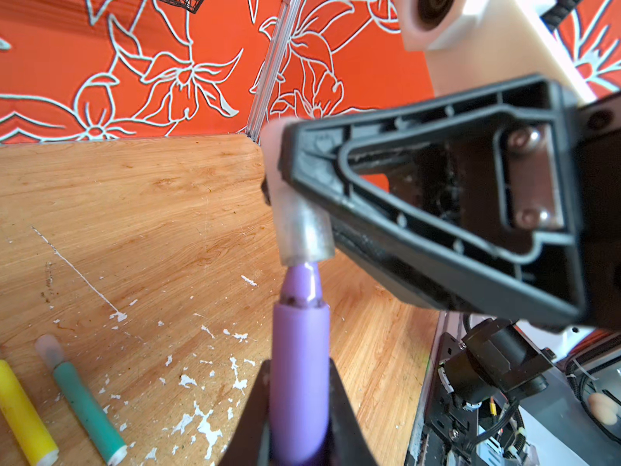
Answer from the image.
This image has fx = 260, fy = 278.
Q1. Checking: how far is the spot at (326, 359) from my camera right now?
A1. 64 millimeters

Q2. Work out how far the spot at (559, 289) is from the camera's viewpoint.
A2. 75 millimeters

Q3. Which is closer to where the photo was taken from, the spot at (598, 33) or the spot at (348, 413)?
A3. the spot at (348, 413)

